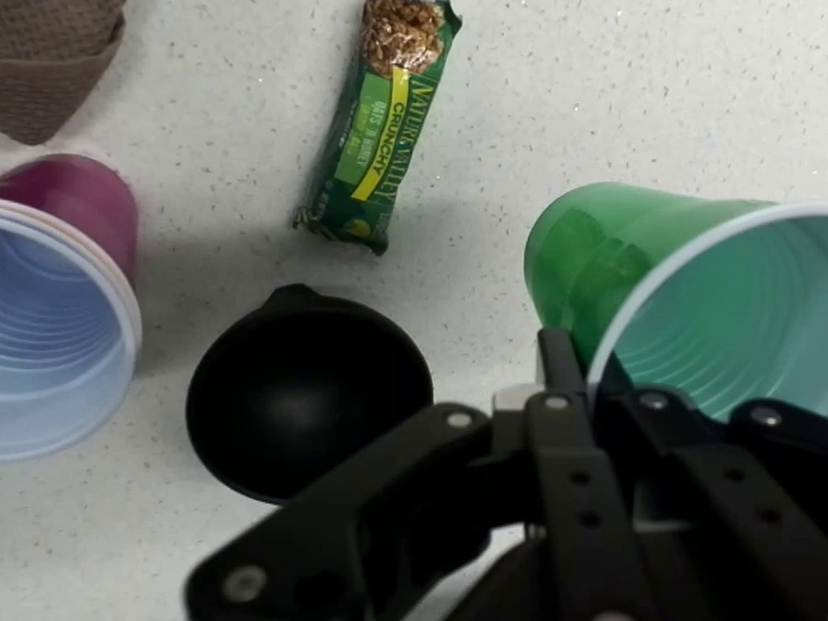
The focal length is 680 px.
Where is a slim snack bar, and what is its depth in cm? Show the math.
Pixel: (379, 122)
Opposite edges: (339, 99), (422, 127)
Size in pixels = √((422 − 339)² + (127 − 99)²) = 88 px
Real size ≈ 4.2 cm
Distance from the camera = focal length × real size / size in pixels = 680 × 4.2 / 88 = 32.5 cm
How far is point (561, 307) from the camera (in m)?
0.194
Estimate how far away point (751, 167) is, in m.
0.412
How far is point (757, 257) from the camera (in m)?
0.218
